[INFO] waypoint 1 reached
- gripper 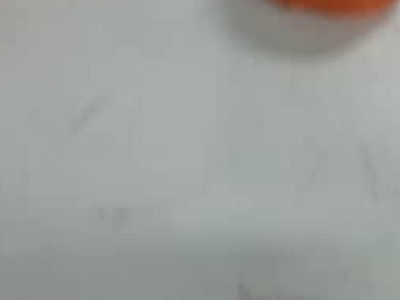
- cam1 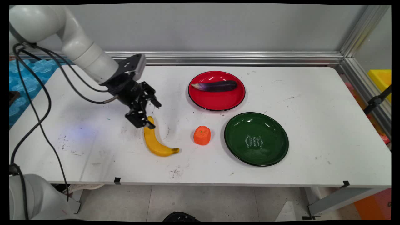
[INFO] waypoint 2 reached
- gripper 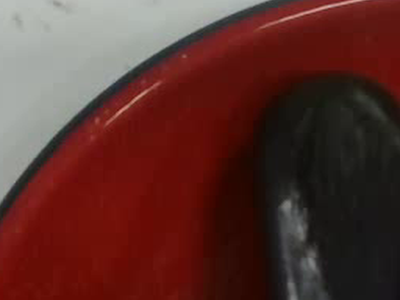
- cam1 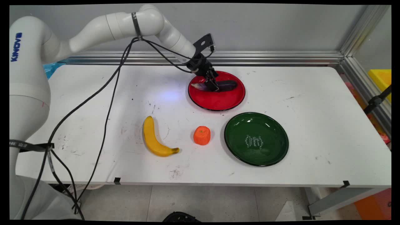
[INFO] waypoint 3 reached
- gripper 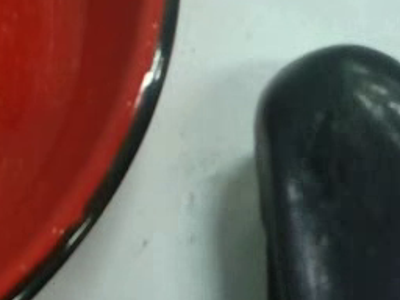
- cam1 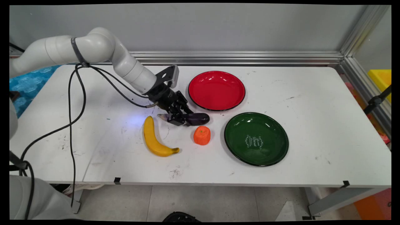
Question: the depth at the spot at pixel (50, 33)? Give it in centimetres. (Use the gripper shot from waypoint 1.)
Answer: approx. 32.0 cm

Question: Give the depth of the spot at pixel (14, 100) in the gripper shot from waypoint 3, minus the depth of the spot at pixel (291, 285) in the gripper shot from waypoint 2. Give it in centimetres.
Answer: 3.8 cm

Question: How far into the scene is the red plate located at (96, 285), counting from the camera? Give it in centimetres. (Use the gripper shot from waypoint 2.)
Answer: approx. 22.7 cm

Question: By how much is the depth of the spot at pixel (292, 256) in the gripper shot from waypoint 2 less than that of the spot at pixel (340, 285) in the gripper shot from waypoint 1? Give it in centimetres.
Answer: 8.7 cm

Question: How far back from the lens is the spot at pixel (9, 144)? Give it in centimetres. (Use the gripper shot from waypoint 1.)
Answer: approx. 30.9 cm

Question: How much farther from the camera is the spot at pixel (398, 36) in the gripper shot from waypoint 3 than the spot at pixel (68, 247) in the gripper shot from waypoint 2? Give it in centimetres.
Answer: 3.6 cm

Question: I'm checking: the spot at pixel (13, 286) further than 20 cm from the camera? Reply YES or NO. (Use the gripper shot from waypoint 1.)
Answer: YES

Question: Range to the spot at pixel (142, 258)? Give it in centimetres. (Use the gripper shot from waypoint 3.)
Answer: approx. 23.1 cm

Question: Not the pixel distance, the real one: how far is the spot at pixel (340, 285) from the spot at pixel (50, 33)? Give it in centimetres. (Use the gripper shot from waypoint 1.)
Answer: approx. 12.7 cm

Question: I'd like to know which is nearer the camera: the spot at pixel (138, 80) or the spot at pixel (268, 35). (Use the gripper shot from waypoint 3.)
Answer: the spot at pixel (138, 80)

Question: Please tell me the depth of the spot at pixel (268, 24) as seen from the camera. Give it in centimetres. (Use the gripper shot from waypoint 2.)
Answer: approx. 23.5 cm

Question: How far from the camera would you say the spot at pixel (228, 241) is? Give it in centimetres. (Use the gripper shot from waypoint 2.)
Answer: approx. 24.0 cm

